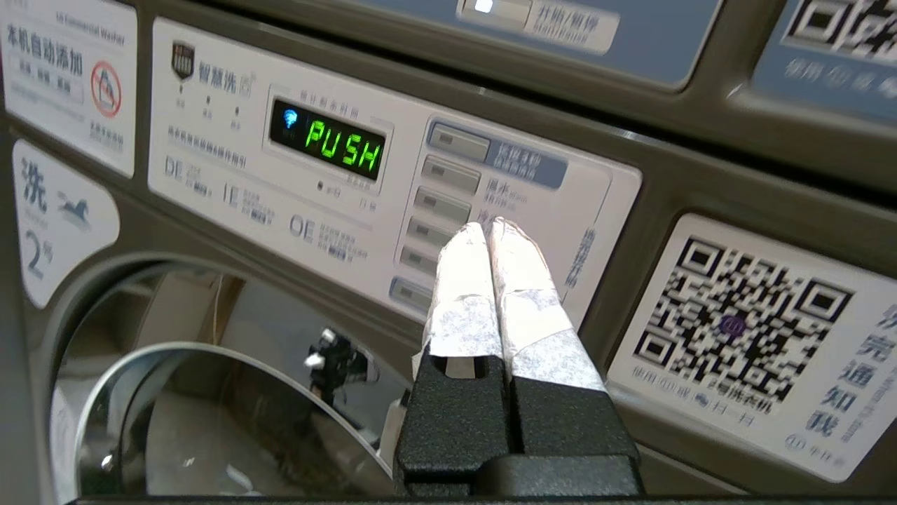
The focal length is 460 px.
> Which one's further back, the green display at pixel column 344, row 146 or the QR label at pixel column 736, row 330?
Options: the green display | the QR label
the green display
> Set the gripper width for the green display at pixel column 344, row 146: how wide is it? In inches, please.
0.9 in.
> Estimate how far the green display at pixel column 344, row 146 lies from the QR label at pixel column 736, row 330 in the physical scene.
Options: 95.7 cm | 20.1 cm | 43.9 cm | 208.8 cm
20.1 cm
